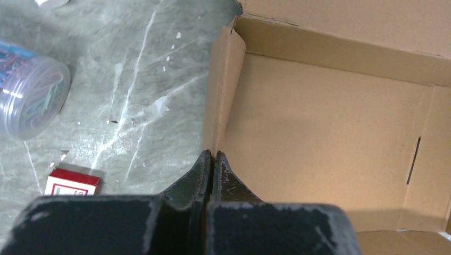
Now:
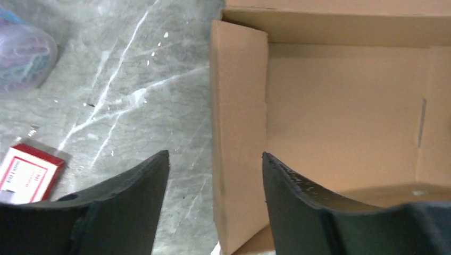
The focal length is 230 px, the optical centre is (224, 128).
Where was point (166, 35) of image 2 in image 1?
[178, 35]
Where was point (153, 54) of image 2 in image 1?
[168, 59]
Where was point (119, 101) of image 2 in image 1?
[142, 113]
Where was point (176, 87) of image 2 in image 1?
[197, 90]
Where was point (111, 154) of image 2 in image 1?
[143, 165]
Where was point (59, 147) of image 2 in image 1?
[92, 167]
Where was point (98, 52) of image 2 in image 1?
[111, 66]
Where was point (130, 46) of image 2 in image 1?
[143, 54]
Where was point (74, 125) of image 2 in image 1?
[101, 143]
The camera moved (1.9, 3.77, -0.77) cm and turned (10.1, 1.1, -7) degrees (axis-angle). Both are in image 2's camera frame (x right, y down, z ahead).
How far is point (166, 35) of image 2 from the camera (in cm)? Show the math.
Match in image 1: (178, 35)
Lens distortion: small
Corrected for the turn = (178, 35) rotated by (-10.1, -1.1, 7) degrees = (185, 74)
Shift in y = 74 − 35 = 39 px
Pixels from centre = 74 − 128 = -54 px
Depth = (focal length × move down − pixels from centre × move ahead) / shift = (230 × 3.77 − (-54) × (-0.77)) / 39 = (867.1 − 41.58) / 39 = 825.52 / 39 = 21.2 cm
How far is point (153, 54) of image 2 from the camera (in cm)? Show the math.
Match in image 1: (168, 59)
Lens distortion: small
Corrected for the turn = (168, 59) rotated by (-10.1, -1.1, 7) degrees = (172, 95)
Shift in y = 95 − 54 = 41 px
Pixels from centre = 95 − 128 = -33 px
Depth = (focal length × move down − pixels from centre × move ahead) / shift = (230 × 3.77 − (-33) × (-0.77)) / 41 = (867.1 − 25.41) / 41 = 841.69 / 41 = 20.5 cm
